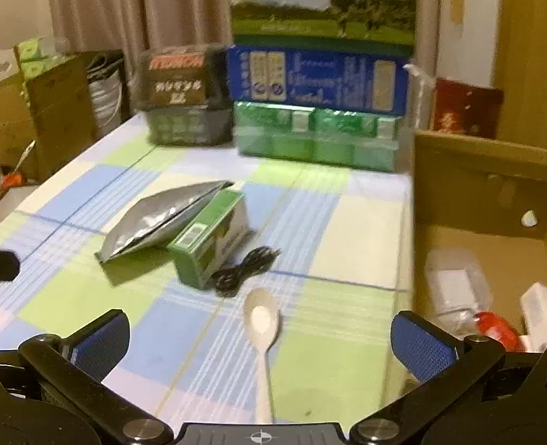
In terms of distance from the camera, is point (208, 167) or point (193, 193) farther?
point (208, 167)

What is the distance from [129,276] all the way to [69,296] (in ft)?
0.252

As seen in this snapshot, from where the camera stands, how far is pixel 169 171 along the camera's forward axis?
2.110 feet

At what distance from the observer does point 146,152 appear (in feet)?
2.312

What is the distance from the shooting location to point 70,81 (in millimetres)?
1296

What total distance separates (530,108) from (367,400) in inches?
26.17

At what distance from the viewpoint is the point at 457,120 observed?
509 mm

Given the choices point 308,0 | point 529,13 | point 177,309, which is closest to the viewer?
point 177,309

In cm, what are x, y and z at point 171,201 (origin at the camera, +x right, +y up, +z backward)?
(-12.3, 2.5, -47.6)

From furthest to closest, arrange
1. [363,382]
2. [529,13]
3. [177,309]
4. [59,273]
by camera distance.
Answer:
[529,13]
[59,273]
[177,309]
[363,382]

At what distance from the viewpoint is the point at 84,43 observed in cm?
174.1

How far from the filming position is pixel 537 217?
442 millimetres

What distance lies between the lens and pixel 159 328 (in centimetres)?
38.2

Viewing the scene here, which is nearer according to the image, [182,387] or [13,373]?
[13,373]

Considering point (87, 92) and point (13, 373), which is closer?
point (13, 373)

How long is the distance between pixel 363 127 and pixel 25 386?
570 mm

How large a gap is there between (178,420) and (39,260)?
31.1cm

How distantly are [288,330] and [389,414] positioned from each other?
1.066ft

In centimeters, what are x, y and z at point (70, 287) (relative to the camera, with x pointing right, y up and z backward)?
(-23.8, -7.7, -42.8)

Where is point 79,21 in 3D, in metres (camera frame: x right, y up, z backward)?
(-0.971, 1.013, -1.677)

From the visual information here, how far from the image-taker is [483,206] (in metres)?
0.456

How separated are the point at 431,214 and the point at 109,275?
40.4 cm

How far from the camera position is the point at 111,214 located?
0.550 meters
